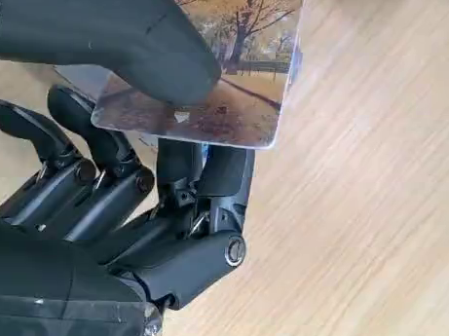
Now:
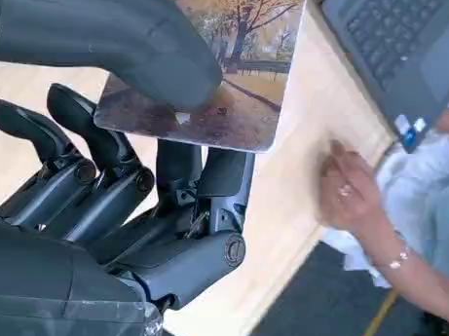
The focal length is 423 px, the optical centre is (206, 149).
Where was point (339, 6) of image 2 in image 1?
out of view
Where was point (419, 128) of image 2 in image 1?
out of view
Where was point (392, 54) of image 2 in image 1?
out of view
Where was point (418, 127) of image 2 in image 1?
out of view
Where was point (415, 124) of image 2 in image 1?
out of view
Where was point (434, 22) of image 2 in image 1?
out of view
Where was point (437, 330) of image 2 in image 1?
out of view
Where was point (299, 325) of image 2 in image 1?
out of view
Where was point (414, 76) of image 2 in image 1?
out of view
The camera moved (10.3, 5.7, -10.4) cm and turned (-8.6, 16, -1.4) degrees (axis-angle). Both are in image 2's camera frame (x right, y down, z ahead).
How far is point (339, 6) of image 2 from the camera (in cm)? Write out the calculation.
In image 1: out of view, so can't triangulate
Estimated depth ≈ 45.3 cm
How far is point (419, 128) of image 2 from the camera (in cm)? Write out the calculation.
In image 1: out of view, so can't triangulate
Estimated depth ≈ 55.5 cm
